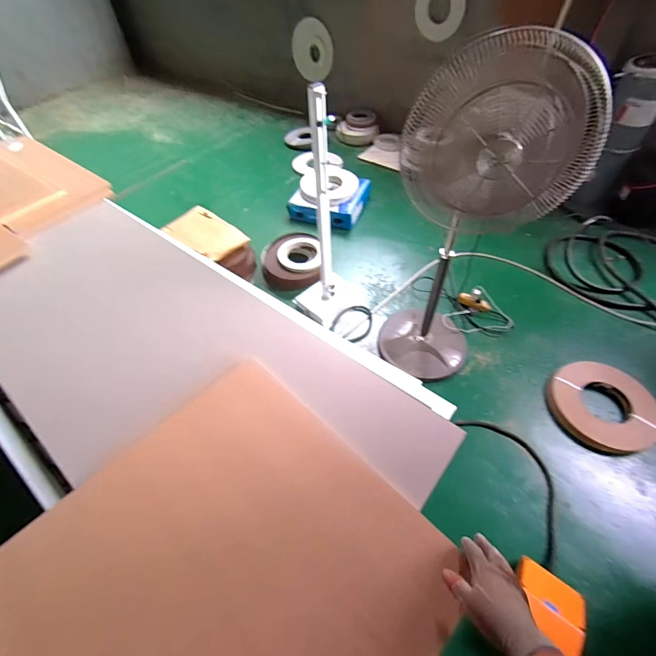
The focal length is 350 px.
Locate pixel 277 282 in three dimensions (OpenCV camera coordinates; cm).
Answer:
(-29.5, -26.9, 207.4)

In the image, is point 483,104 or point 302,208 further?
point 302,208

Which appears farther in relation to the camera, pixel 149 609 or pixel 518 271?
pixel 518 271

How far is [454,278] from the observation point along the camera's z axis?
6.412 ft

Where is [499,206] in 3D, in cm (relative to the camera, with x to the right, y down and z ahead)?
(48.9, -34.8, 101.0)

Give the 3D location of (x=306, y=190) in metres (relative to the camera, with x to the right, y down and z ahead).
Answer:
(-0.150, -0.942, 2.429)

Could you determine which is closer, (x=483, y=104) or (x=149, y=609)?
(x=149, y=609)

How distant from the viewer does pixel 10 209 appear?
52.33 inches

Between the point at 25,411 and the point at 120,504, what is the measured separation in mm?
346

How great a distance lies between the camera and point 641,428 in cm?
147.4

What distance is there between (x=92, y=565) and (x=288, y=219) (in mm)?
2185

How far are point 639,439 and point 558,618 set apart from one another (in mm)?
861

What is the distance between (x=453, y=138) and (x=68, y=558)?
122.5 cm

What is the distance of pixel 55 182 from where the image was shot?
142.2 centimetres

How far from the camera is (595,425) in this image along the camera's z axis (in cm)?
148.6

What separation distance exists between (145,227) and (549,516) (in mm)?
1829

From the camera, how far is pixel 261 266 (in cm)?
208.8

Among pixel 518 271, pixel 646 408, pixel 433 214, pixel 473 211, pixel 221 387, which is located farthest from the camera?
pixel 518 271

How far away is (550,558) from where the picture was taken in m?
1.243

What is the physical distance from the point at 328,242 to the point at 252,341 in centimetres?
89.8

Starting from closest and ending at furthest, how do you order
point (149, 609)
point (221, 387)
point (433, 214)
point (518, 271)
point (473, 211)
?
point (149, 609) < point (221, 387) < point (473, 211) < point (433, 214) < point (518, 271)

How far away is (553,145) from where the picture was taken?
924 millimetres

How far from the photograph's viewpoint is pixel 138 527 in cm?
66.5
